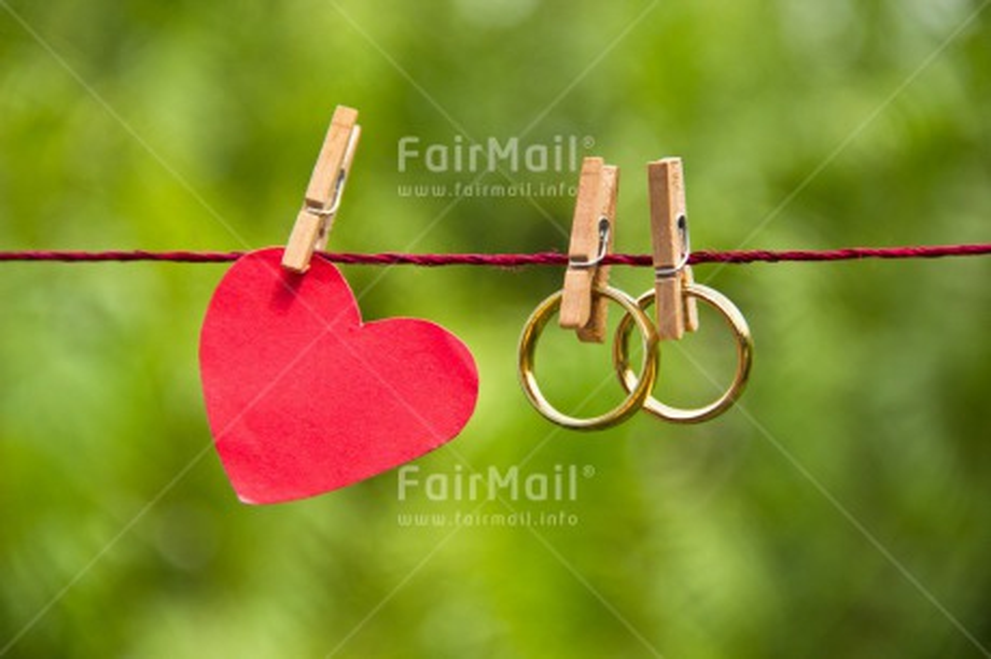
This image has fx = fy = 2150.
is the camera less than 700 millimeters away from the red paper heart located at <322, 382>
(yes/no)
Yes.
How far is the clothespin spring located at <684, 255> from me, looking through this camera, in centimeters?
About 31.7 centimeters.
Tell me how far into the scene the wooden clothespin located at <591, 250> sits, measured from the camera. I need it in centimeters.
About 31.7 centimeters.
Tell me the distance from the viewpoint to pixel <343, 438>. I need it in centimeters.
About 33.3 centimeters.
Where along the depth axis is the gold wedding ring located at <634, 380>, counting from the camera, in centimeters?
About 32.5 centimeters.
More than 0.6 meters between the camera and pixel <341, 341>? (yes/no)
No.
